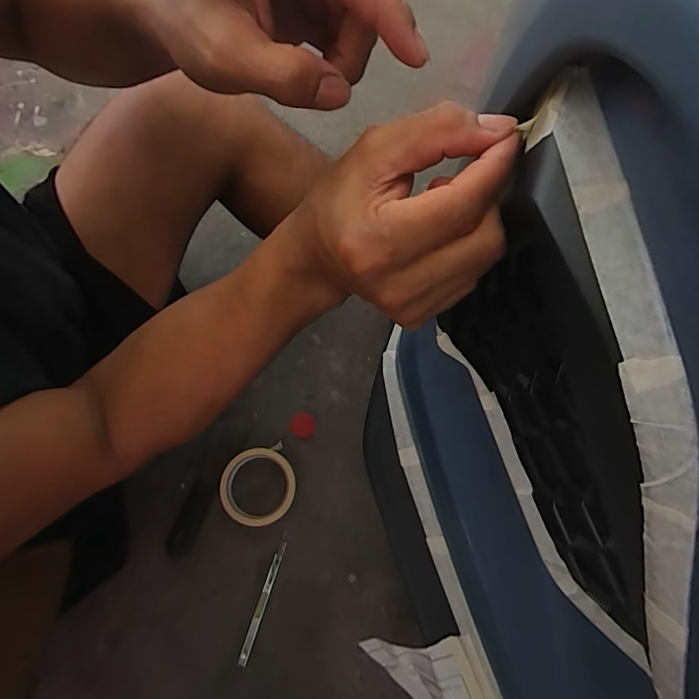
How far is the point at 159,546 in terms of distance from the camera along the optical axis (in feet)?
1.788

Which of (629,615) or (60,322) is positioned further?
(60,322)

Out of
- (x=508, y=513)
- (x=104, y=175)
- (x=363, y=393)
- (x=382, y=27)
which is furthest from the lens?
(x=363, y=393)

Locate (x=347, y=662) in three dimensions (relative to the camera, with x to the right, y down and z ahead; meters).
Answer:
(-0.002, 0.402, 0.535)

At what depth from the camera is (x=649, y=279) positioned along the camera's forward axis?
136 millimetres

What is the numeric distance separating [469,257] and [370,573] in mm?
471

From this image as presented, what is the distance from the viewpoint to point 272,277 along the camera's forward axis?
0.246 m

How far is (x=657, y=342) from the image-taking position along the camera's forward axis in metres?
0.133

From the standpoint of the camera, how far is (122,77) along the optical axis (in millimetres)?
320

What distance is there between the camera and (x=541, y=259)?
0.278 m

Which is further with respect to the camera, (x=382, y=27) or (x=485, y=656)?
(x=485, y=656)

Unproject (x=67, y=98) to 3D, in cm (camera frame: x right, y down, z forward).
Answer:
(-53.6, -47.7, 79.1)

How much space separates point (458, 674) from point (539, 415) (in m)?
0.228

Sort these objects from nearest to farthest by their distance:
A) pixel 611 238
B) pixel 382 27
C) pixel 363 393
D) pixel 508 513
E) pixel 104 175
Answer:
pixel 611 238 < pixel 382 27 < pixel 508 513 < pixel 104 175 < pixel 363 393

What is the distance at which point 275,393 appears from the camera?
0.614 meters

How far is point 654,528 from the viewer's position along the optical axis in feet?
0.483

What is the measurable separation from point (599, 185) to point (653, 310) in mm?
47

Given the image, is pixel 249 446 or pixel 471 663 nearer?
pixel 471 663

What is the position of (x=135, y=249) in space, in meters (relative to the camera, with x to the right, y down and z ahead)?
(-0.234, -0.109, 0.455)

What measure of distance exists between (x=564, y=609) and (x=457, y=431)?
14.3cm

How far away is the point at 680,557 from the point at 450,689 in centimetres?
28.9

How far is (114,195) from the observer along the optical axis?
1.432ft

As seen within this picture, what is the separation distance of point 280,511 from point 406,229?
0.476 m
